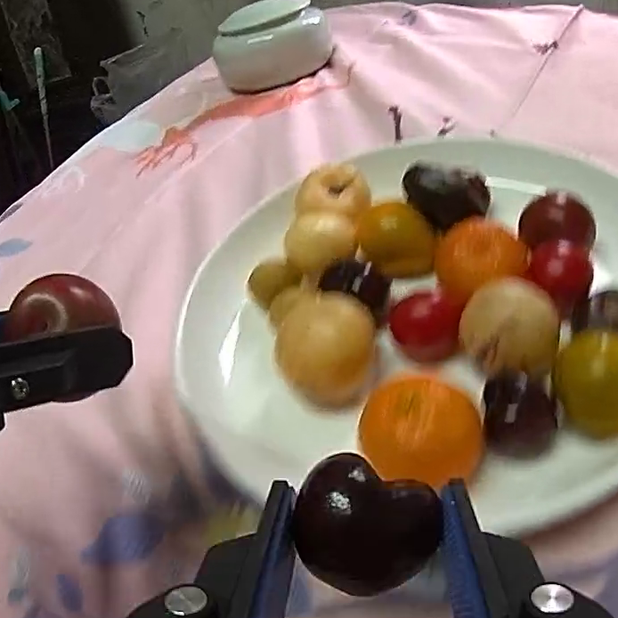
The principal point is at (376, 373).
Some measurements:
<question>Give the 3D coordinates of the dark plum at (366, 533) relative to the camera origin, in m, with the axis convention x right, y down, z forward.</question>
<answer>-0.001, 0.036, 0.110</answer>
